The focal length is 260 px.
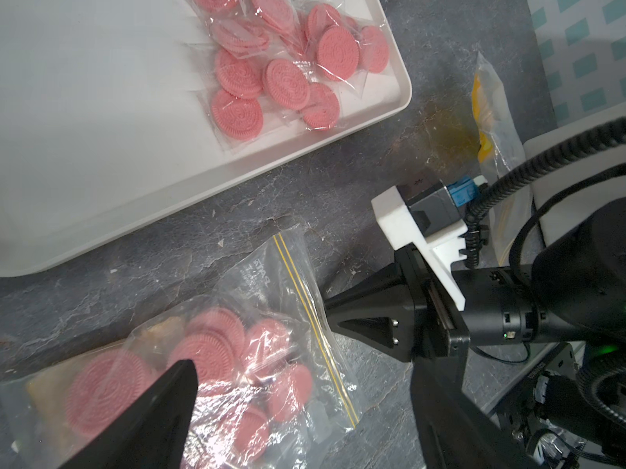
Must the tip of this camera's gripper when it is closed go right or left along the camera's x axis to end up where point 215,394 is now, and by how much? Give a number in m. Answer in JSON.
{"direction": "left", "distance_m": 0.060}

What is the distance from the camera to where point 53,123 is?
0.168m

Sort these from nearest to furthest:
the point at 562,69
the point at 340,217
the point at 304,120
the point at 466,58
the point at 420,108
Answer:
the point at 304,120 < the point at 340,217 < the point at 420,108 < the point at 466,58 < the point at 562,69

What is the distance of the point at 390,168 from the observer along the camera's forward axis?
311 millimetres

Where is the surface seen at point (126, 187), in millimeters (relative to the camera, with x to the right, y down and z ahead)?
(-137, -32, 186)

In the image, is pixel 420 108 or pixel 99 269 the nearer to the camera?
pixel 99 269

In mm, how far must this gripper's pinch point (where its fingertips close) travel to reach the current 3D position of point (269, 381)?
119

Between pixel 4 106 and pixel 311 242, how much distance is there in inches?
9.26

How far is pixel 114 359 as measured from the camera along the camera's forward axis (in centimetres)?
16.2

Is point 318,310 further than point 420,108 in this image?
No

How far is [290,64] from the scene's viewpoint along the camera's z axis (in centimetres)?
22.8

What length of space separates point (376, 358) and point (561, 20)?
68.8 centimetres

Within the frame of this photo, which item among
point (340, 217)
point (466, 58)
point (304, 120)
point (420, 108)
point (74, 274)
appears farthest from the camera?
point (466, 58)

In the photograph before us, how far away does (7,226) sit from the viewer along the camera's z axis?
152 millimetres

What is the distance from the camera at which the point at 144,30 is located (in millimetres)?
198

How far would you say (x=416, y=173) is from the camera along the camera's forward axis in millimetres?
330

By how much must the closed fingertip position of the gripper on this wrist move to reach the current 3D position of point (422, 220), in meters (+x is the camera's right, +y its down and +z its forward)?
(0.074, -0.057, 0.076)

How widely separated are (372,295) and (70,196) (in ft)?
0.761

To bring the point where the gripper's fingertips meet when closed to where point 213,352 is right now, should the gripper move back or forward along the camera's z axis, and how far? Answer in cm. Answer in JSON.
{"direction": "forward", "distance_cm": 8.3}

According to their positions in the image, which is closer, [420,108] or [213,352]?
[213,352]

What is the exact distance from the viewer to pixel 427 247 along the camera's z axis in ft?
0.571

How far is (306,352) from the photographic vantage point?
0.227 meters

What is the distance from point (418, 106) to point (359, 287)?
0.809ft

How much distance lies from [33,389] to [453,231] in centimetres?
27.5

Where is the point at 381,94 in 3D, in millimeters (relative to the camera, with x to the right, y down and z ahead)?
(79, -153, 307)

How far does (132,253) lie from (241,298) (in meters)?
0.086

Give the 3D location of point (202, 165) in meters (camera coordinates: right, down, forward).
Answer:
(-0.092, -0.054, 0.212)
